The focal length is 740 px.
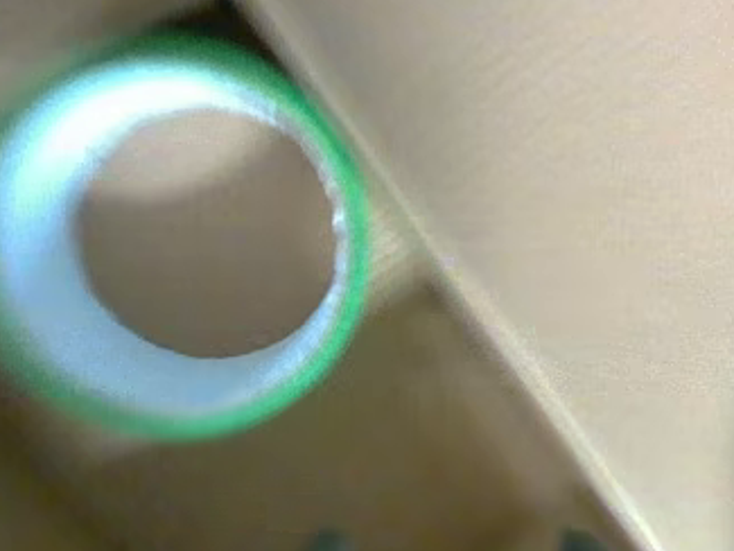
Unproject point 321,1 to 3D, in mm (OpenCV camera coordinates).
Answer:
(-11, -73, 200)

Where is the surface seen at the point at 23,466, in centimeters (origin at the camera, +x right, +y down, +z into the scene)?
(-9.6, 5.4, 21.8)

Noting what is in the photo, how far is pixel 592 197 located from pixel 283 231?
9.0cm

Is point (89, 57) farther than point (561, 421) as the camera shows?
No

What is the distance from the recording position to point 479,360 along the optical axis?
21.7cm

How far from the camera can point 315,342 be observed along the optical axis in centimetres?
20.3

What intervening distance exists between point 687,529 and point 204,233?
17.8cm

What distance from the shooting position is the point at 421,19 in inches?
7.91

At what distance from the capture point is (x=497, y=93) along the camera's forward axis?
20.5cm

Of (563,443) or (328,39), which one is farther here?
(563,443)

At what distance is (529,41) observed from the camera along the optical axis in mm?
202

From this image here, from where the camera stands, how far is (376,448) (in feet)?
0.725

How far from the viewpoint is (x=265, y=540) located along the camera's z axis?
0.736 feet

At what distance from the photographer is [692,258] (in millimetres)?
213

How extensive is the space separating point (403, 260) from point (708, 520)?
0.134m

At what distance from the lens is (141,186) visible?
20.7 cm

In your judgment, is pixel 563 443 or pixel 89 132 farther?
pixel 563 443

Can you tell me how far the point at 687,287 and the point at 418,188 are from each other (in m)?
0.088

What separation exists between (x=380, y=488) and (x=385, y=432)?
0.060ft

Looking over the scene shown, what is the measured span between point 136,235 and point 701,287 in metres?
0.165

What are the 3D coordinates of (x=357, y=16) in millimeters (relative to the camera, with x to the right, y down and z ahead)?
(-2, -70, 201)
